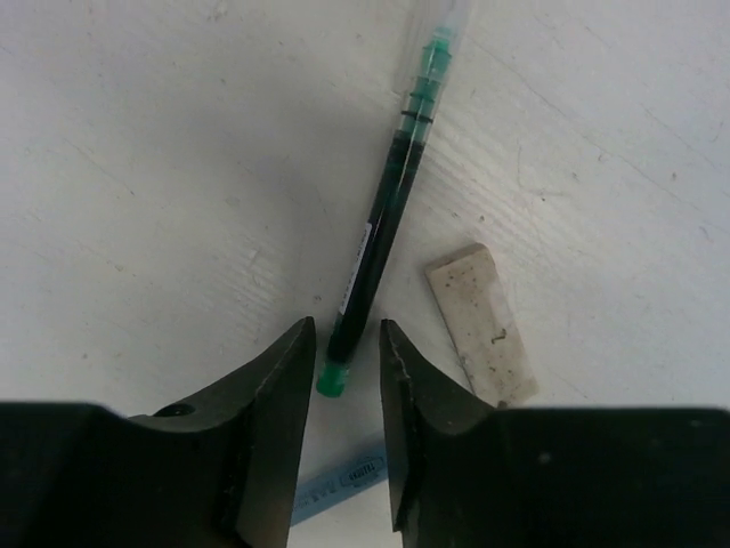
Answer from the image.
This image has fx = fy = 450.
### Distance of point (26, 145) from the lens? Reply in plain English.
The estimated depth of point (26, 145) from the camera is 5.2 inches.

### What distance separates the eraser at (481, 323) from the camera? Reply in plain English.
The camera depth at the eraser at (481, 323) is 5.4 inches.

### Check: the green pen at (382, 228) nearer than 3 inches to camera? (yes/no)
no

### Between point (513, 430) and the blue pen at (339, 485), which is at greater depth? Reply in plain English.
Of point (513, 430) and the blue pen at (339, 485), the one sitting further away is the blue pen at (339, 485).

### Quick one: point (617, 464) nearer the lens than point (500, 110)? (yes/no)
yes

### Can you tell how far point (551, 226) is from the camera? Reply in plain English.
The photo places point (551, 226) at a depth of 5.6 inches.

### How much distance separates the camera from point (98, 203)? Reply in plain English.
Point (98, 203) has a depth from the camera of 5.4 inches.

